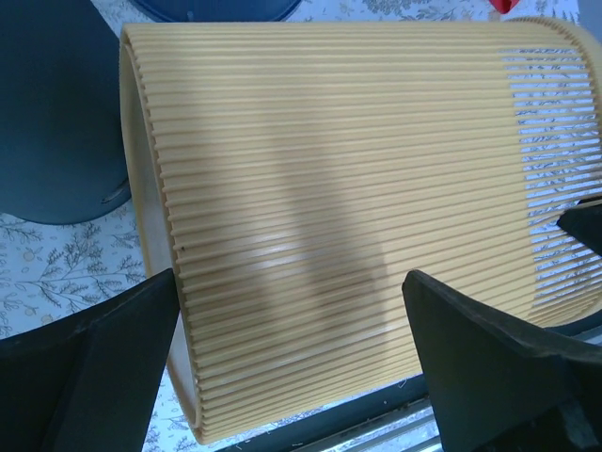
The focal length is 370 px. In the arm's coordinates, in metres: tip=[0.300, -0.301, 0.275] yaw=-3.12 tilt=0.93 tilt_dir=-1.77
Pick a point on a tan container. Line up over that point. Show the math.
Tan container: at (312, 162)
Spot straight below the gripper: (294, 277)
Gap right in the image ~ 0.007 m
Gap up in the image ~ 0.047 m
Image right, in the arm's axes = (cos(yaw), sin(yaw)) = (cos(-3.12), sin(-3.12)) = (-1.000, -0.022)
Image up, in the arm's axes = (-sin(yaw), cos(yaw)) = (0.022, -1.000)
Move = gap right * image right + gap up * image up = 0.007 * (-1.000, -0.022) + 0.047 * (0.022, -1.000) = (-0.006, -0.047) m
New position = tip + move = (0.300, -0.301) + (-0.006, -0.047) = (0.294, -0.348) m
Distance to move = sqrt((-0.006)**2 + (-0.047)**2) = 0.047 m
Lined up to begin with (within 0.02 m)? 0.047 >= 0.02, so no
